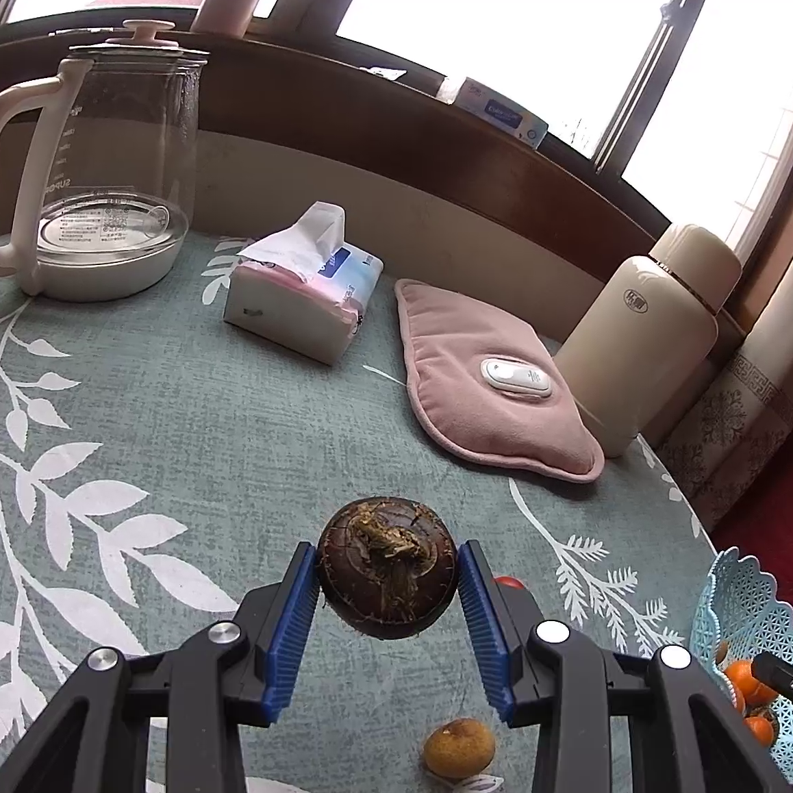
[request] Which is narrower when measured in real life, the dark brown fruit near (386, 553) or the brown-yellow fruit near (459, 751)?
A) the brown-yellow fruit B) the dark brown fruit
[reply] A
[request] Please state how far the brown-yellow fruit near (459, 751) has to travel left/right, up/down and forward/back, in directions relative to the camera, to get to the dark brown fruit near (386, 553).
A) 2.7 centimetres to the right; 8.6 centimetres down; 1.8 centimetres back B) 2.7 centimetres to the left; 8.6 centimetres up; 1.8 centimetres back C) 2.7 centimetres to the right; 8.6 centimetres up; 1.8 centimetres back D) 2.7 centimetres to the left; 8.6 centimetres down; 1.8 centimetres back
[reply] B
